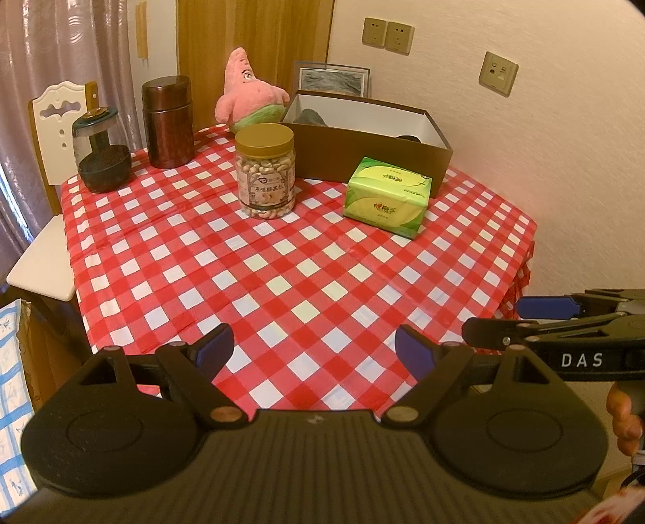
The brown metal canister at pixel (x=167, y=121) closer than the gold lid at pixel (x=265, y=141)?
(1) No (2) Yes
-> 1
How far from the camera would you say the open brown box at pixel (x=329, y=151) is?
(1) 25.5 cm (2) 55.1 cm (3) 11.8 cm
-> 2
Need the closer of the pink starfish plush at pixel (x=245, y=92) and the green tissue pack at pixel (x=386, y=198) to the camera.
(1) the green tissue pack (2) the pink starfish plush
-> 1
The brown metal canister at pixel (x=167, y=121) from the pink starfish plush at pixel (x=245, y=92), distance?
(1) 41.8 cm (2) 21.1 cm (3) 5.4 cm (4) 10.6 cm
-> 2
Looking from the camera, how much further away is pixel (x=422, y=141) than the table at pixel (x=281, y=282)?
(1) 29.3 cm (2) 45.5 cm
-> 1
Would you say pixel (x=132, y=225) is behind pixel (x=227, y=173), depth-wise, from the camera's view?
(1) No (2) Yes
-> 1
Camera-to-pixel (x=271, y=344) range?
(1) 34.5 cm (2) 72.2 cm
-> 1
